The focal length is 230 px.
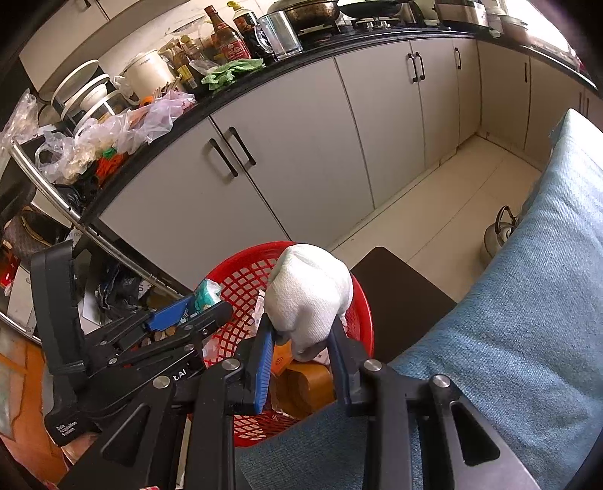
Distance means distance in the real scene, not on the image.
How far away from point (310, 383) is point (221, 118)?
0.561 metres

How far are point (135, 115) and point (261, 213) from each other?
0.474 metres

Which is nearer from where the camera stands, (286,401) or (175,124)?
(286,401)

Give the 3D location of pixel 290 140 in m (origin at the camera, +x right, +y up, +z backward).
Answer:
(-0.020, 0.337, -0.584)

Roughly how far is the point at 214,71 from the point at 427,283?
29.01 inches

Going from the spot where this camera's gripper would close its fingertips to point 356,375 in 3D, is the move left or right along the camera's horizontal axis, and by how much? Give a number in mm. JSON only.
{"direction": "right", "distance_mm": 20}

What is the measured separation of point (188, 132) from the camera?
43.7 centimetres

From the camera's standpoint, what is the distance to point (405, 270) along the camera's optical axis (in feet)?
1.146

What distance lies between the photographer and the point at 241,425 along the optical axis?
0.181 metres

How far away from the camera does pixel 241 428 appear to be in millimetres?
176

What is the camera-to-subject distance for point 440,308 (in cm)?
29.6

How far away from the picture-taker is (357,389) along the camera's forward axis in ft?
0.225

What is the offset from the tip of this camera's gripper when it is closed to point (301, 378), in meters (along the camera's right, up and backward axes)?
(0.003, -0.084, -0.085)

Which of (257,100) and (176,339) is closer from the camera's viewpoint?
(176,339)

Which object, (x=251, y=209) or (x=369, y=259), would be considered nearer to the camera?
(x=369, y=259)

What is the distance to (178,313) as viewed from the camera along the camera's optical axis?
0.190 metres

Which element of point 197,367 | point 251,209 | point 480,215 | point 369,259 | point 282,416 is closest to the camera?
point 197,367

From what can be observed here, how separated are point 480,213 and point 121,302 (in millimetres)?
1503

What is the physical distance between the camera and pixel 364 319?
0.165 meters

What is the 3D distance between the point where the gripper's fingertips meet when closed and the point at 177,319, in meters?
0.129

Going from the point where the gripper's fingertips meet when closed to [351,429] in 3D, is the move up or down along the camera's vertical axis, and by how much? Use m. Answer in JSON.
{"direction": "down", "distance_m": 0.034}

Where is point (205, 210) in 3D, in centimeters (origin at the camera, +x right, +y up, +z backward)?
(-25.3, 13.9, -59.3)

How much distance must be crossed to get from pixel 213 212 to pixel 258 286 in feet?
1.360

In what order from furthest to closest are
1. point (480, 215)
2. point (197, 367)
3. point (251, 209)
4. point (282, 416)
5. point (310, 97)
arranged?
1. point (480, 215)
2. point (251, 209)
3. point (310, 97)
4. point (282, 416)
5. point (197, 367)

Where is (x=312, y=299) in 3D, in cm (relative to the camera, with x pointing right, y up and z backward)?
(0.6, -1.6, -9.5)

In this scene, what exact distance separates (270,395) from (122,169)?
55.6 centimetres

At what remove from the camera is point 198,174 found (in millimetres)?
519
